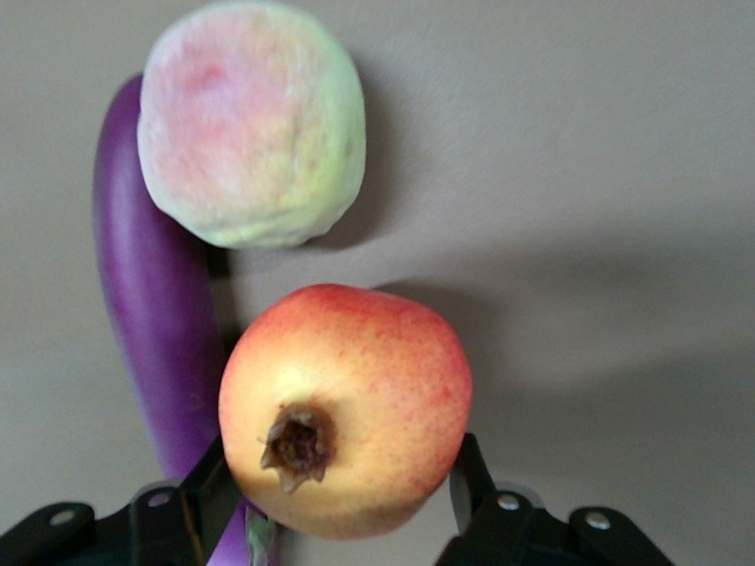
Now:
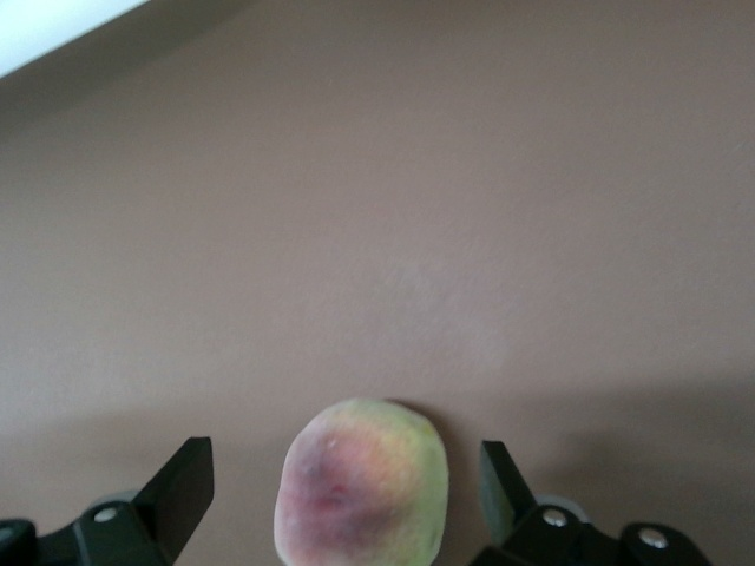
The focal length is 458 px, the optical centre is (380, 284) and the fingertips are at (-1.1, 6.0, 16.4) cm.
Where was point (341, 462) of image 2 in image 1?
[212, 37]
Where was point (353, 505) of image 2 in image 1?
[234, 85]
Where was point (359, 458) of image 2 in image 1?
[236, 30]
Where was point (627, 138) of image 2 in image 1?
out of view
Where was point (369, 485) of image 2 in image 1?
[254, 59]
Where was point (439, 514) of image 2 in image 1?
[353, 118]
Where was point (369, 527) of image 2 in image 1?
[260, 111]
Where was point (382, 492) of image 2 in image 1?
[273, 66]
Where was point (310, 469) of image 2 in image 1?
[172, 57]
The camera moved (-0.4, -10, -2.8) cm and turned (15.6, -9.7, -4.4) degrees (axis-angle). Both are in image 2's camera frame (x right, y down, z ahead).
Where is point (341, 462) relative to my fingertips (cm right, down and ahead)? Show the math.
Same point in image 1: (212, 37)
Lens distortion: small
With the camera's turn undone = (212, 37) rotated by (-15.6, 9.7, 4.4) degrees = (320, 180)
Disparity in y = 180 - 462 = -282 px
Pixels from centre = 180 - 284 = -104 px
Depth = (focal length * move down - pixels from centre * move ahead) / disparity = (458 * (-10) - (-104) * (-2.8)) / (-282) = (-4580 - 291.2) / (-282) = -4871.2 / (-282) = 17.3 cm
Right of the camera = (x - centre x) * depth / focal length = (341 - 380) * 17.3 / 458 = -1.5 cm
Down from the camera = (y - centre y) * depth / focal length = (462 - 284) * 17.3 / 458 = 6.7 cm
Offset = (right, down, depth) - fingertips = (-1.5, 6.7, 17.3) - (-1.1, 6.0, 16.4) = (-0.4, 0.7, 0.9) cm
Between the fingers? maybe
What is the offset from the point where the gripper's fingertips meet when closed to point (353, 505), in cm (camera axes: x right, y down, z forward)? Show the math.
Same point in image 1: (234, 85)
Lens distortion: small
With the camera's turn undone = (234, 85) rotated by (-15.6, 9.7, 4.4) degrees = (333, 218)
Disparity in y = 218 - 505 = -287 px
Pixels from centre = 218 - 284 = -66 px
Depth = (focal length * move down - pixels from centre * move ahead) / disparity = (458 * (-10) - (-66) * (-2.8)) / (-287) = (-4580 - 184.8) / (-287) = -4764.8 / (-287) = 16.6 cm
Right of the camera = (x - centre x) * depth / focal length = (353 - 380) * 16.6 / 458 = -1.0 cm
Down from the camera = (y - centre y) * depth / focal length = (505 - 284) * 16.6 / 458 = 8.0 cm
Offset = (right, down, depth) - fingertips = (-1.0, 8.0, 16.6) - (-1.1, 6.0, 16.4) = (0.1, 2.0, 0.2) cm
Between the fingers? no
